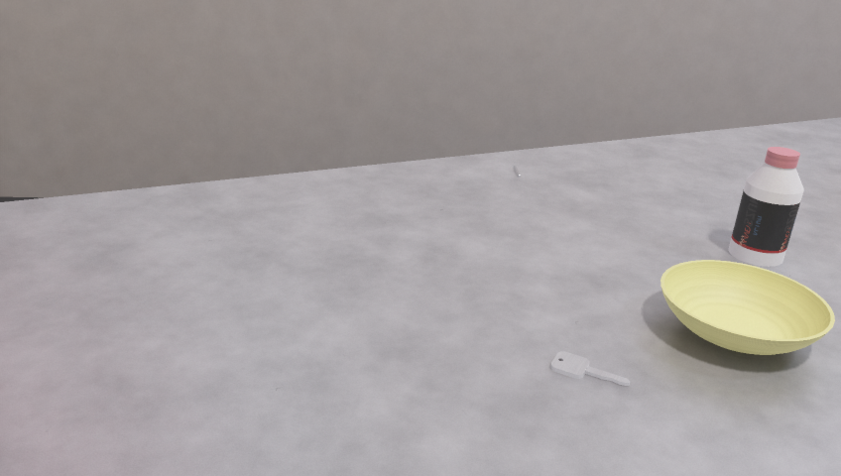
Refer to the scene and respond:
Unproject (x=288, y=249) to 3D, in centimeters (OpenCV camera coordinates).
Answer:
(-13.2, 1.1, 73.0)

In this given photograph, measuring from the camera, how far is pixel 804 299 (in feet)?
2.079

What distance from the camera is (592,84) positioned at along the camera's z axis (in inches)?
118.10

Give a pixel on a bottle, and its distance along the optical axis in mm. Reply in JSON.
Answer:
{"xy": [768, 209], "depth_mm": 729}

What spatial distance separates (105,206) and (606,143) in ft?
2.341

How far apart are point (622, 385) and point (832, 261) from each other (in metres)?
0.370

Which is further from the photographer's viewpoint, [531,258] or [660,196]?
[660,196]

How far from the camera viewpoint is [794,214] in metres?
0.735

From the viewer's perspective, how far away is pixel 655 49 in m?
2.956

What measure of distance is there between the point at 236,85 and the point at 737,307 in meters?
2.542

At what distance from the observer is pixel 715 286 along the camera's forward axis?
0.673 m

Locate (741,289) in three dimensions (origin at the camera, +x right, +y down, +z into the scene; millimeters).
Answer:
(294, 47, 669)

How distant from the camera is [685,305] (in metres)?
0.651

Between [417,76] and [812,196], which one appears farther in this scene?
[417,76]

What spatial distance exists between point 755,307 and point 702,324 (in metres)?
0.112

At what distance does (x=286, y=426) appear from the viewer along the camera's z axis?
1.604 ft

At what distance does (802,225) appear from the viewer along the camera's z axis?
859mm

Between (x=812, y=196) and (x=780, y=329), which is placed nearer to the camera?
(x=780, y=329)
